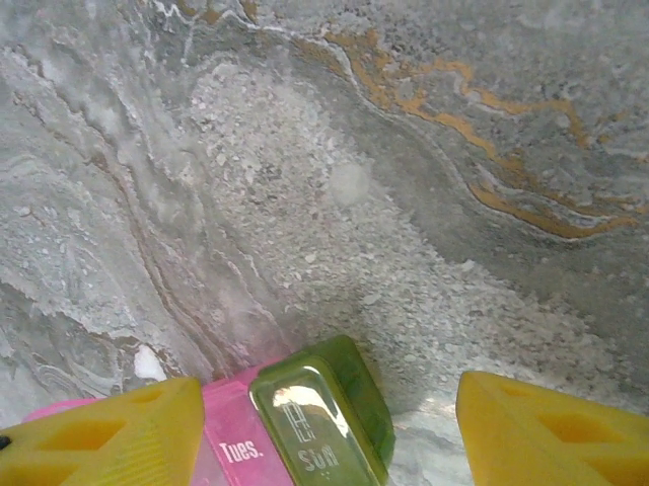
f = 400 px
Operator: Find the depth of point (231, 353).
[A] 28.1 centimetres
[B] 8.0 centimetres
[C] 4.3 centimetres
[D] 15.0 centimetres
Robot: D
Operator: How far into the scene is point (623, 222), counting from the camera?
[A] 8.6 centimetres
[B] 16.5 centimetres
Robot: A
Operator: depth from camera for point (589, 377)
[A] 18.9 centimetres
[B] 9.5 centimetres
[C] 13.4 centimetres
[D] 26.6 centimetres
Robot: B
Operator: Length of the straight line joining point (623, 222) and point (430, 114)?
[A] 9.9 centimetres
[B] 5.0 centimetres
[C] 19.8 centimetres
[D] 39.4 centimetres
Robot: B
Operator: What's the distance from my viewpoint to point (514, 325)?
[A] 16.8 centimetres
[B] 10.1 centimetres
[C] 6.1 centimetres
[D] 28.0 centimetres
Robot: B
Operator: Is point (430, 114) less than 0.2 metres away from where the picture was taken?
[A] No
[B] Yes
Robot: B
